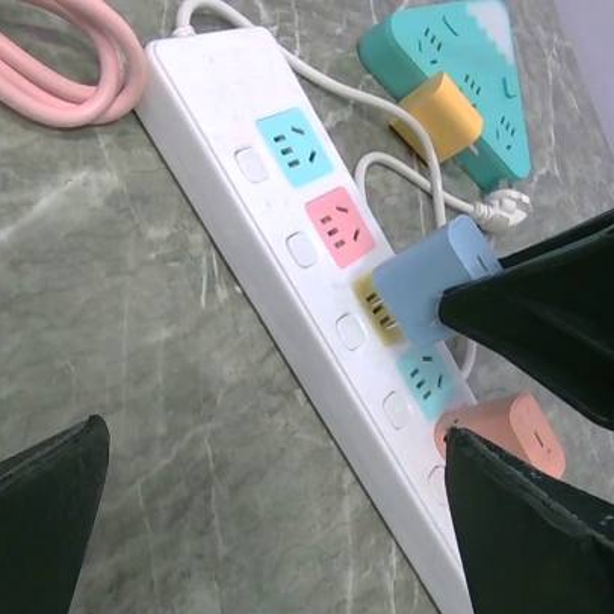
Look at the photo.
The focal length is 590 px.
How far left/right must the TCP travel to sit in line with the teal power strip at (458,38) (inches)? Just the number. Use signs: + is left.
-4.3
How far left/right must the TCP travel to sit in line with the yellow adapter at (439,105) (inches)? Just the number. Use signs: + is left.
-3.5
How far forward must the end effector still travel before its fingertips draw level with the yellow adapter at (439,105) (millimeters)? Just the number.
272
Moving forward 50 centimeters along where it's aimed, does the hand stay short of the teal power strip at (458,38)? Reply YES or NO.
NO
